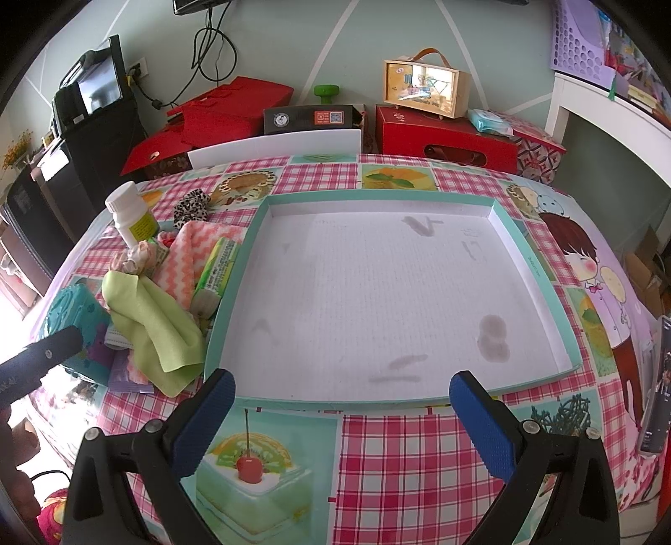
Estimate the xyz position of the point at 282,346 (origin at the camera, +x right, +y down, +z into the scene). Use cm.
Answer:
(-4.5, 3.9, 19.6)

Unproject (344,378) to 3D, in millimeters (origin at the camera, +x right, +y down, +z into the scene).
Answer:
(3, 59, 178)

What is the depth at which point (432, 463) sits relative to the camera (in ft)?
0.450

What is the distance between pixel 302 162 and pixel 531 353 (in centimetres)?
42.4

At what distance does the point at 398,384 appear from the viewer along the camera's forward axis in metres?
0.173

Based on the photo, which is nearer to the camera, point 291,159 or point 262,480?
point 262,480

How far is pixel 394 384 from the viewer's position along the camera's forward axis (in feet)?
0.568

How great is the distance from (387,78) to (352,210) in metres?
0.498

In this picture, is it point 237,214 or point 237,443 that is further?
point 237,214

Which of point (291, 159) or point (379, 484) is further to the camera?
point (291, 159)

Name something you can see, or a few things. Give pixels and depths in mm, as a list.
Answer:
- light green cloth [155,323]: 153 mm
- white tray [533,268]: 208 mm
- leopard-print scrunchie [191,208]: 293 mm

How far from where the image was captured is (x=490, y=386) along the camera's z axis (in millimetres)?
164

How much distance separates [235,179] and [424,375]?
1.333 feet

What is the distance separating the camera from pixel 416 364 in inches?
7.12

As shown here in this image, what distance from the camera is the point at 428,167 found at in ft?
1.224

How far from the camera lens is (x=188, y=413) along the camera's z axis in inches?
2.70

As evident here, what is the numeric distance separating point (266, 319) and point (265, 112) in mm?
439

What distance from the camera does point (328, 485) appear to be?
0.133m
